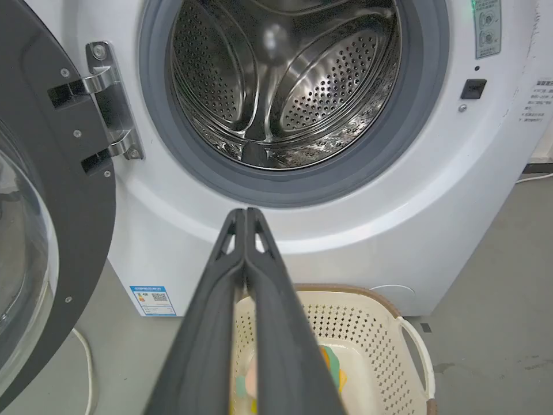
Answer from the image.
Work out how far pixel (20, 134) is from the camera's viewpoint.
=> Approximately 21.9 centimetres
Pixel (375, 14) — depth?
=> Approximately 32.8 centimetres
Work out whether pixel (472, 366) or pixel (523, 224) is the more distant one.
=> Pixel (523, 224)
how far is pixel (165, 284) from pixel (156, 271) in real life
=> Approximately 4.0 centimetres
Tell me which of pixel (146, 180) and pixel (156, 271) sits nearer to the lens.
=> Pixel (146, 180)
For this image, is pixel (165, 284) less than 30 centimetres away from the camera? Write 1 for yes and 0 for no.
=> 0
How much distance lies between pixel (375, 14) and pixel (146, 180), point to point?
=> Approximately 36.1 centimetres
